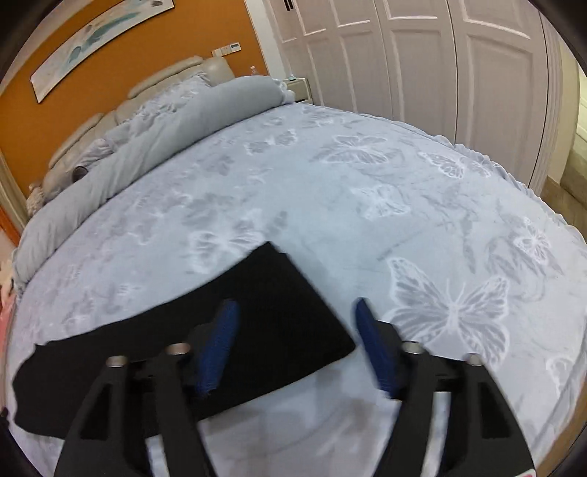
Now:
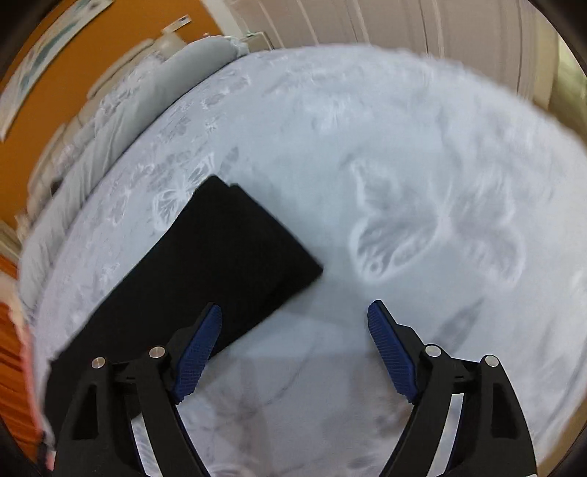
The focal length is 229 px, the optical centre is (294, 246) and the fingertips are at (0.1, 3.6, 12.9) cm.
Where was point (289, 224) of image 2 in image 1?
[332, 302]
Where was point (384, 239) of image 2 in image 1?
[406, 328]
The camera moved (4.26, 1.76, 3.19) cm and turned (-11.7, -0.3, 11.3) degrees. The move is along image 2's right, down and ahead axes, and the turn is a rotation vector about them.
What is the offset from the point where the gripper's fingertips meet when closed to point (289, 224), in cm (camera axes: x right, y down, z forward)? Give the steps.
Same point in image 1: (332, 302)
Lens distortion: small
With the camera's turn undone = (332, 302) rotated by (11.7, 0.3, -11.3) degrees = (338, 246)
Disparity in x = 338 - 289 = 49 px
Pixels from centre = 338 - 294 = 44 px
Depth = (focal length × move right - pixels from centre × move ahead) / disparity = (229 × 4.26 - 44 × 3.19) / 49 = (975.54 - 140.36) / 49 = 835.18 / 49 = 17.0 cm
Right of the camera = (x - centre x) × depth / focal length = (289 - 294) × 17.0 / 229 = -0.4 cm
Down from the camera = (y - centre y) × depth / focal length = (224 - 246) × 17.0 / 229 = -1.6 cm
From the fingertips = (right, down, depth) - fingertips = (-0.4, -1.6, 17.0) - (0.1, 3.6, 12.9) = (-0.5, -5.2, 4.1) cm
Between the fingers? no
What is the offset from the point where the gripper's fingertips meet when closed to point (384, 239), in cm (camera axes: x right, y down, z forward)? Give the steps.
Same point in image 1: (406, 328)
Lens distortion: too large to triangulate
Depth ≈ 13.4 cm
Right of the camera ≈ 5.6 cm
Down from the camera ≈ -0.5 cm
From the fingertips = (right, down, depth) - fingertips = (5.6, -0.5, 13.4) - (0.1, 3.6, 12.9) = (5.5, -4.1, 0.5) cm
Between the fingers? no
